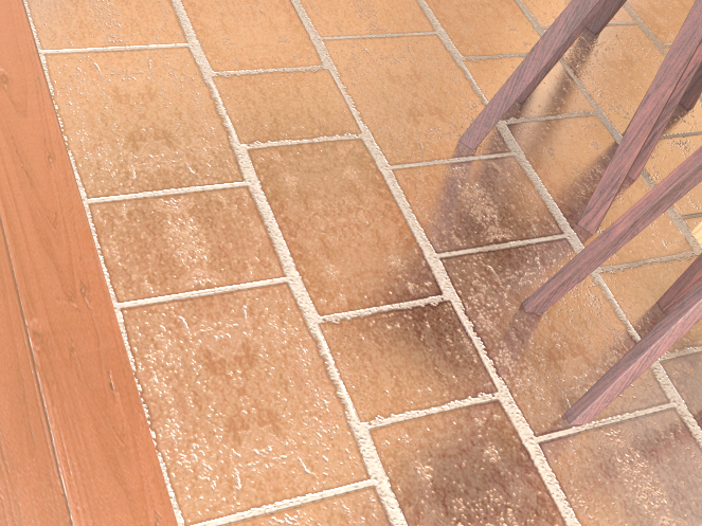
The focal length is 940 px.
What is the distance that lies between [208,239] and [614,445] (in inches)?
41.0

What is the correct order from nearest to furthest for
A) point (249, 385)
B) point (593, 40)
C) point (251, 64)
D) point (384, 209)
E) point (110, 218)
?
point (249, 385) < point (110, 218) < point (384, 209) < point (251, 64) < point (593, 40)

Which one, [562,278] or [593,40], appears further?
[593,40]

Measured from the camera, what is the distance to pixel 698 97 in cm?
307

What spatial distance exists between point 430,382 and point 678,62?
0.94 m

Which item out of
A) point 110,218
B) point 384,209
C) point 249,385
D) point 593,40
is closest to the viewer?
point 249,385

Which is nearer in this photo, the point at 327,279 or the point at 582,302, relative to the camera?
the point at 327,279

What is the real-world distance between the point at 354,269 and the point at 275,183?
0.31 metres

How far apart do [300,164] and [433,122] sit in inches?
18.5

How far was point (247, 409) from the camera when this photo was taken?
196cm

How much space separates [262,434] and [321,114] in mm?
1001

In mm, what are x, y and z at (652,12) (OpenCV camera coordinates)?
(1066, -891, 3412)

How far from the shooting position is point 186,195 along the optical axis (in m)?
2.26

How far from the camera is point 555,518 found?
2.03m

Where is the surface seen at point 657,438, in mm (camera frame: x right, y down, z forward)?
(702, 405, 2239)

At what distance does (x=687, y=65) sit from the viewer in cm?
225

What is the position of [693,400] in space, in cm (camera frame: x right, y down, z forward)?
(82, 33, 234)

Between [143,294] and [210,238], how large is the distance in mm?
234

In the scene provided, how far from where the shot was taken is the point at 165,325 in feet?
6.62

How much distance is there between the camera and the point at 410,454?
201 cm

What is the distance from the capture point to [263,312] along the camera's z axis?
2117 millimetres

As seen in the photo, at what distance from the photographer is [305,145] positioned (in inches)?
97.9

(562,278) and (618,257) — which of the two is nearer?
(562,278)
